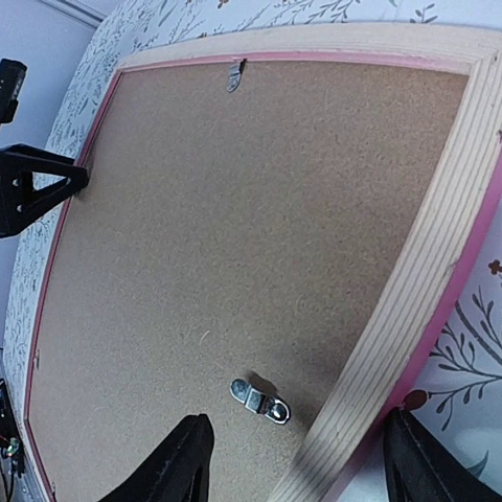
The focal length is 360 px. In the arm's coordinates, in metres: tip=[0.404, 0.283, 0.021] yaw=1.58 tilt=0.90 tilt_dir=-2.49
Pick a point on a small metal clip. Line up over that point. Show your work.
Small metal clip: pixel (265, 405)
Where the gripper would land: (308, 427)
Error right in the image ≈ -0.022 m
Error up in the image ≈ 0.004 m
Image right, in the arm's axes = (cos(yaw), sin(yaw)) = (cos(1.58), sin(1.58)) = (-0.009, 1.000)
Image up, in the arm's axes = (-sin(yaw), cos(yaw)) = (-1.000, -0.009)
Move = error right × image right + error up × image up = -0.022 × (-0.009, 1.000) + 0.004 × (-1.000, -0.009) = (-0.004, -0.022) m
Target = tip + move = (0.404, 0.283) + (-0.004, -0.022) = (0.400, 0.261) m
Distance to move = √((-0.004)² + (-0.022)²) = 0.022 m
Lined up before moving (within 0.02 m)? 0.022 ≥ 0.02, so no
